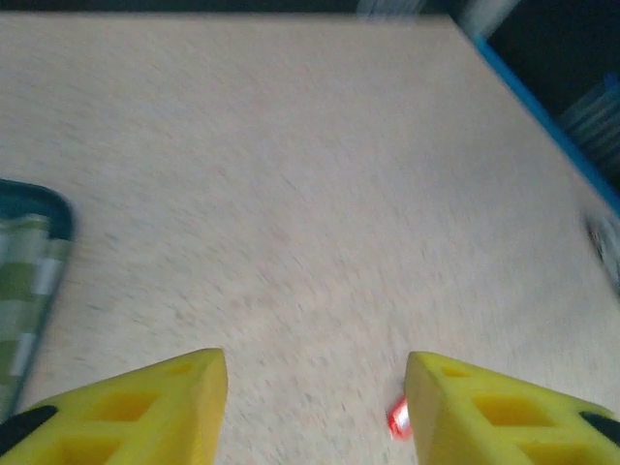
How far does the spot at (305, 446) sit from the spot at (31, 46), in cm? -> Approximately 43 centimetres.
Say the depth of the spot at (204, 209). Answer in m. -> Approximately 0.34 metres.
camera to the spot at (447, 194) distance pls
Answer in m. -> Approximately 0.46 metres.
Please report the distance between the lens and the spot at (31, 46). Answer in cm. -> Approximately 36 centimetres.
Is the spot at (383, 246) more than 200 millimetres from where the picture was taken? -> Yes.
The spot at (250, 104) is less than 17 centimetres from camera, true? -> No.
